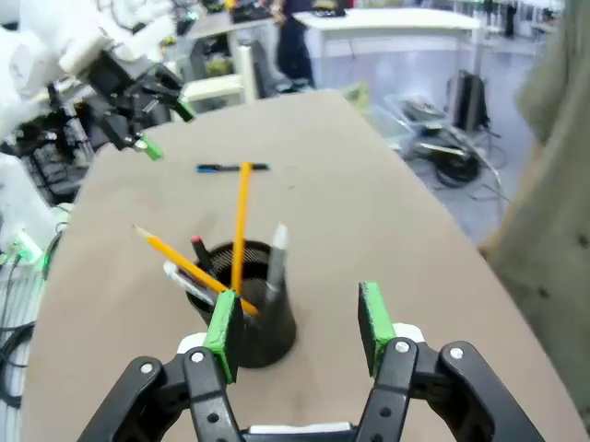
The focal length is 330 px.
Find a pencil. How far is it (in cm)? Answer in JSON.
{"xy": [157, 241], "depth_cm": 23.7}
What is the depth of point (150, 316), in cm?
35.3
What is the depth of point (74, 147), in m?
2.30
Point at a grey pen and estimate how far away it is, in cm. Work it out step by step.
Position in the image: (275, 275)
Opposite edges: (272, 300), (282, 224)
Size in pixels = √((282 − 272)² + (300 − 224)²) = 77 px
Real size ≈ 5.9 cm
Distance from the camera = focal length × real size / size in pixels = 330 × 5.9 / 77 = 25.3 cm
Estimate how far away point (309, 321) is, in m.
0.33
